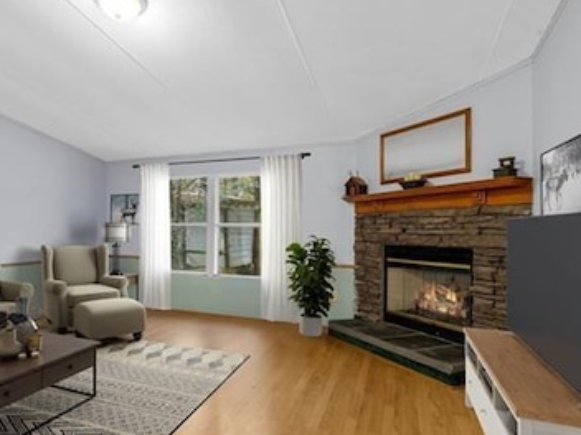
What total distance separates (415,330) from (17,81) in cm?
439

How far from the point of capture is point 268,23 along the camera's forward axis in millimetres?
2815

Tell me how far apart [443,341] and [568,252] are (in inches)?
89.1

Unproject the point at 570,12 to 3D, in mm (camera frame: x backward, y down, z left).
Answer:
(-2747, -1127, -1489)

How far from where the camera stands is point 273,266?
212 inches

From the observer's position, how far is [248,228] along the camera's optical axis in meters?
5.69

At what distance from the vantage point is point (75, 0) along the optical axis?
2560 mm

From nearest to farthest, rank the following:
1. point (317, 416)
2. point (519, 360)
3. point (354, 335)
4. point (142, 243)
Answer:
point (519, 360)
point (317, 416)
point (354, 335)
point (142, 243)

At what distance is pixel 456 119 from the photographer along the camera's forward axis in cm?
405

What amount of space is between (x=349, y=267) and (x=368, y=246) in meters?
0.42

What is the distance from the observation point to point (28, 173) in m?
4.78

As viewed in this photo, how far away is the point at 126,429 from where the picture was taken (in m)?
2.39

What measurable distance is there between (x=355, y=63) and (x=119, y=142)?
331cm

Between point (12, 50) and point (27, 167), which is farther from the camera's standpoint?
point (27, 167)

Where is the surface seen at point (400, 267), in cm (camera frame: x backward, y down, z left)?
(-457, 50, -102)

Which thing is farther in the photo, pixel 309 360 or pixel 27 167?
pixel 27 167

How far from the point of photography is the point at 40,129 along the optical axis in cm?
485

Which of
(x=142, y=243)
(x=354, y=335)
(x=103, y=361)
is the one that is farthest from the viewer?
(x=142, y=243)

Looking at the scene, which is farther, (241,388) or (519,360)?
(241,388)

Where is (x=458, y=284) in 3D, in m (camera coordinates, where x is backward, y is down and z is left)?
(-4.09, 0.58, -1.38)

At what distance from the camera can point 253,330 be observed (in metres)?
4.94

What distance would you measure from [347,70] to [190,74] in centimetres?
125

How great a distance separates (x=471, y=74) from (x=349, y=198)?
1722 millimetres
